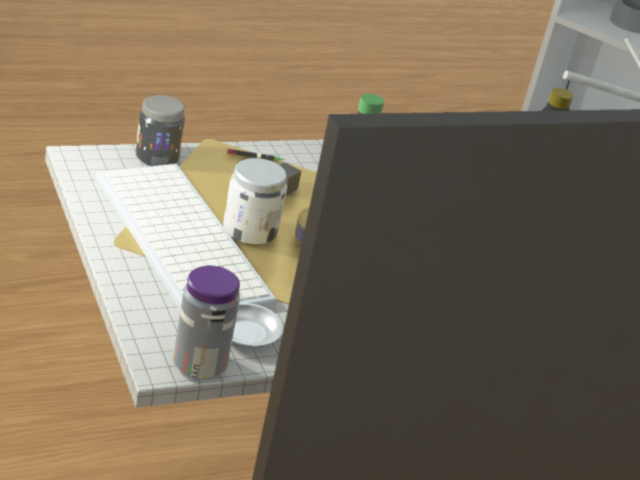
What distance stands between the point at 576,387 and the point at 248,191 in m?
0.700

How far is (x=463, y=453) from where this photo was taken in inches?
43.72

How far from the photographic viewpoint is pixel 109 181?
1792 mm

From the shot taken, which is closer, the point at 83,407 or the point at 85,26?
the point at 83,407

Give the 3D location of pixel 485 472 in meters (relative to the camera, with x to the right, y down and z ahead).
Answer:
(0.156, 0.219, 1.139)

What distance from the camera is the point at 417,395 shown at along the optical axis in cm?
104.0

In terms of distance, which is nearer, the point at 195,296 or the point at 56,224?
the point at 195,296

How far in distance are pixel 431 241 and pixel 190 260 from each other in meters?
0.763

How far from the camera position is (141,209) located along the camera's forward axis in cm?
174.4

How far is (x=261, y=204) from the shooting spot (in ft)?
5.572

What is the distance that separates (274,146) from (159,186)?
0.891 ft

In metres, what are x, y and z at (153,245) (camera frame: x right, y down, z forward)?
(-0.230, 0.008, 1.669)

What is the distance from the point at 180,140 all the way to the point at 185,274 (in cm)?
31.7

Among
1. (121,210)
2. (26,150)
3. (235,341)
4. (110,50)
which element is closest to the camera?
(235,341)

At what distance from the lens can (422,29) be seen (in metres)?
4.795

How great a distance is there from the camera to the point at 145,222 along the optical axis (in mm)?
1713

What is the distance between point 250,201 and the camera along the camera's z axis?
1.696m
